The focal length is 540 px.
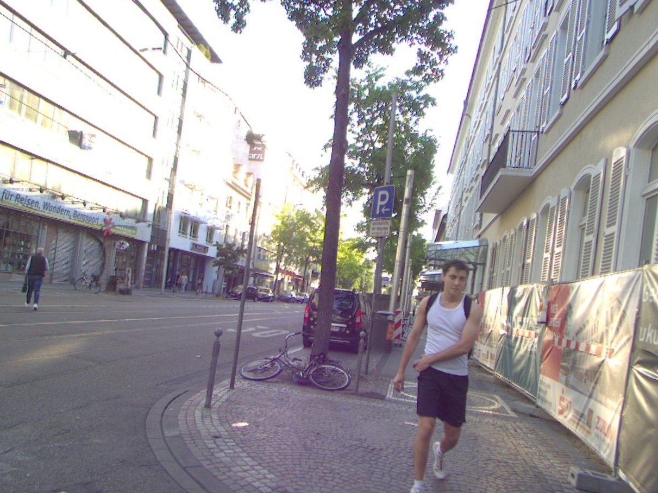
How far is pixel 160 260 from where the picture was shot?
45979mm

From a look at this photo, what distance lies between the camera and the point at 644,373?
466 centimetres

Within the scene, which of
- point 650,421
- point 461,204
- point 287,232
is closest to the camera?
point 650,421

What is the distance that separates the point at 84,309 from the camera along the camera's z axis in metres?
17.0

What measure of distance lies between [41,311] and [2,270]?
14.9m

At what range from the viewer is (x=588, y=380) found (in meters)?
6.24

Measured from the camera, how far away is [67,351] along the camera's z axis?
8729 millimetres

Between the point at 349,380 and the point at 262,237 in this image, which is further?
the point at 262,237

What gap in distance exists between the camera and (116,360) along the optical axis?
334 inches

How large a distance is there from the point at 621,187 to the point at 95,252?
33592 mm

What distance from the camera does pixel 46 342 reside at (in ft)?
30.1

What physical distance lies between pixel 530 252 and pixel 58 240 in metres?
27.6

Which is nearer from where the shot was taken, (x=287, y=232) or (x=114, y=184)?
(x=114, y=184)

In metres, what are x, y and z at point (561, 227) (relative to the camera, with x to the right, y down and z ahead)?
(4.33, -0.32, 10.64)

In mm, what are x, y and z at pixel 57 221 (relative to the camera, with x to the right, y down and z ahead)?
(-16060, -1427, 30470)

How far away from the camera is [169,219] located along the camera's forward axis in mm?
45023

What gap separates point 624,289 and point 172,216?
42.8m

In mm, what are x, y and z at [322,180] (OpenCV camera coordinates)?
(-378, -3068, 26603)

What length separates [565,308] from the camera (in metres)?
7.55

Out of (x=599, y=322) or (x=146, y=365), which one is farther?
(x=146, y=365)

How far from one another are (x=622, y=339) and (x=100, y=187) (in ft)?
111

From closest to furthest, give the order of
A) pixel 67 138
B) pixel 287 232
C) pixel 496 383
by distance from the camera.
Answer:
pixel 496 383
pixel 67 138
pixel 287 232

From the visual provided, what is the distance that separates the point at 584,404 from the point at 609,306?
1152 millimetres
